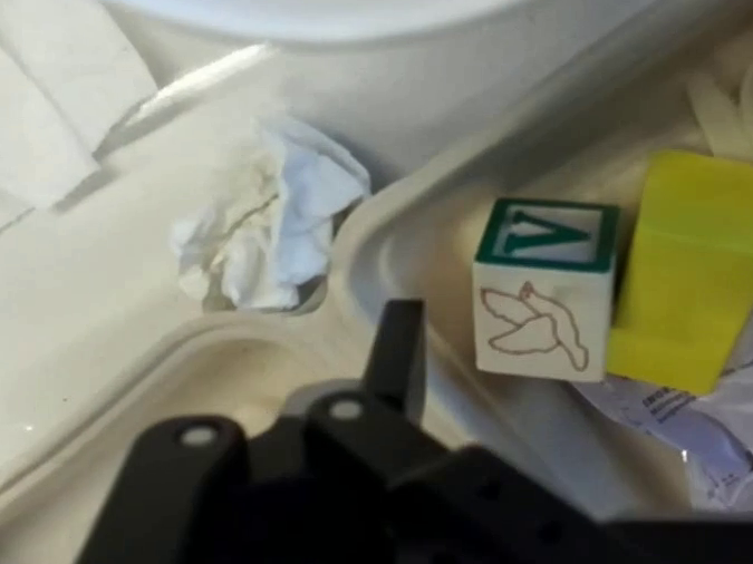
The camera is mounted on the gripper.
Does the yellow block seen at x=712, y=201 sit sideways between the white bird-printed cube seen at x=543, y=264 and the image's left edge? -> No
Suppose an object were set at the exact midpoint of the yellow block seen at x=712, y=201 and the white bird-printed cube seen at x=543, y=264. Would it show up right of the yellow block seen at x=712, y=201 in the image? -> No
